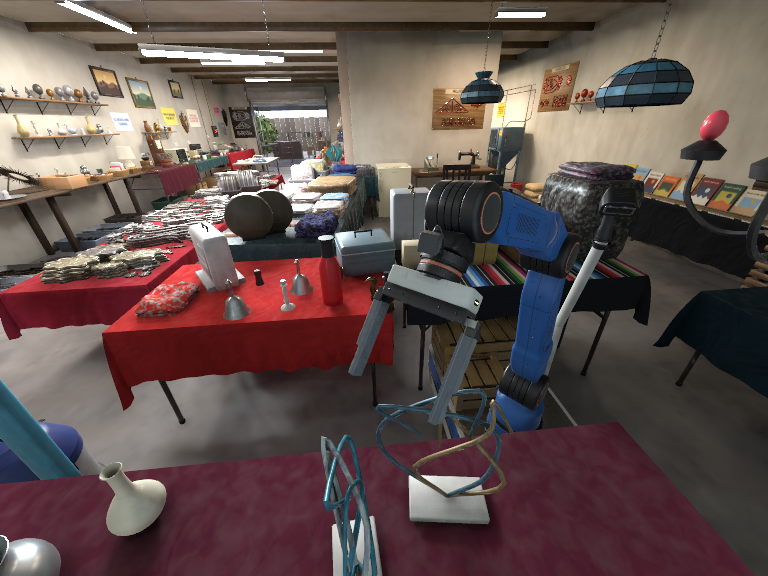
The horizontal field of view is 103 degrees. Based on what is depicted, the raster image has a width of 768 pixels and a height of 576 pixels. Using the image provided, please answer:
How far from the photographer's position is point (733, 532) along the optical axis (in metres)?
1.22

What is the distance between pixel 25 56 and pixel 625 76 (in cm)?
671.1

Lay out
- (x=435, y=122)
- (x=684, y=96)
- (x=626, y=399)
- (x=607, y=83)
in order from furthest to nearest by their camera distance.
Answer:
1. (x=435, y=122)
2. (x=626, y=399)
3. (x=607, y=83)
4. (x=684, y=96)

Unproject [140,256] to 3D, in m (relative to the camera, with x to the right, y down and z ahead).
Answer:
(-1.742, -0.225, 2.167)

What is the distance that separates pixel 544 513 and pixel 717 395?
6.612 feet

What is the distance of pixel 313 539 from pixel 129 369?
135.5 centimetres

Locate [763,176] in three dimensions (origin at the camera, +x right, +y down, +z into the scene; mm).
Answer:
(588, -173, 469)

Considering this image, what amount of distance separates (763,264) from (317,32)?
591.7cm

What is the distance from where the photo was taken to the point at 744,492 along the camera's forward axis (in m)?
1.34

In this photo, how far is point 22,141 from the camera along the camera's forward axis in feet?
12.72

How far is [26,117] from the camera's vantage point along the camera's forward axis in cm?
394.9

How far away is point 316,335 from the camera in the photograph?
1.45 meters

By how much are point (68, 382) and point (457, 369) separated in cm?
279.4

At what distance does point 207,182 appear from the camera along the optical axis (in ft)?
26.46

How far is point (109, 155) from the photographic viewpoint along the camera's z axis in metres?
5.25

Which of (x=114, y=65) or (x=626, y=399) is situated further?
(x=114, y=65)

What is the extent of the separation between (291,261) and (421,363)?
1.07 metres

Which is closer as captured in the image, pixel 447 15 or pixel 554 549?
pixel 554 549

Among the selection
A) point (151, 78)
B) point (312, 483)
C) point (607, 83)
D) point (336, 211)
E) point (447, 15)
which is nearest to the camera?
point (312, 483)

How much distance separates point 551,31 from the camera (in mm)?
5019

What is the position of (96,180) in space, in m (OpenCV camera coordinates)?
(-3.982, -1.489, 4.196)

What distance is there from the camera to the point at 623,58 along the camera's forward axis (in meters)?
4.14

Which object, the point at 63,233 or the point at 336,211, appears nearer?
the point at 336,211
